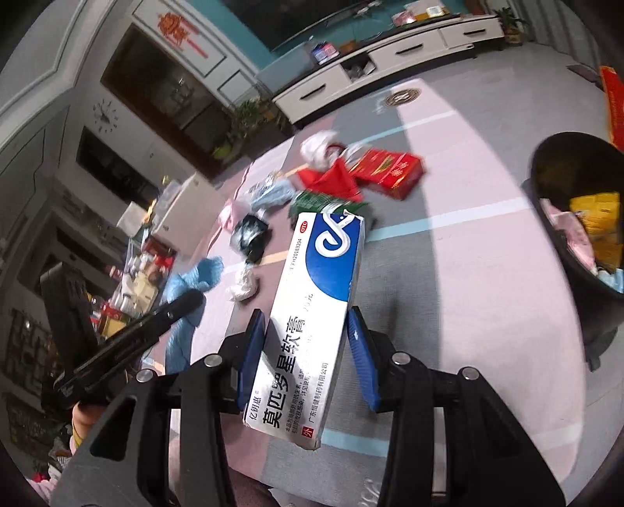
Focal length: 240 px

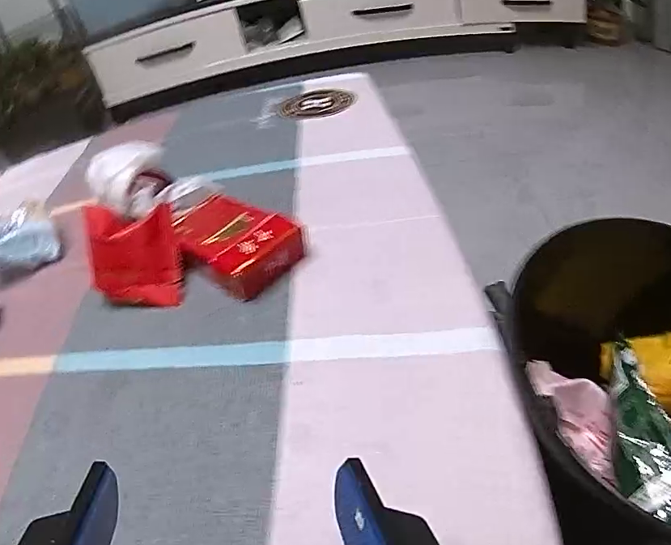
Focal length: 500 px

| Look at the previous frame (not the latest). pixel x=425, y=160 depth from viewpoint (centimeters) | 26.4 |
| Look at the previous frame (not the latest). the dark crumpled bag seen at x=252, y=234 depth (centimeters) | 35.3 |
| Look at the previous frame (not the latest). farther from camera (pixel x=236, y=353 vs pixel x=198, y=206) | pixel x=198, y=206 |
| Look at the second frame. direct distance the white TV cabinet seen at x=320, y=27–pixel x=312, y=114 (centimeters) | 142.1 |
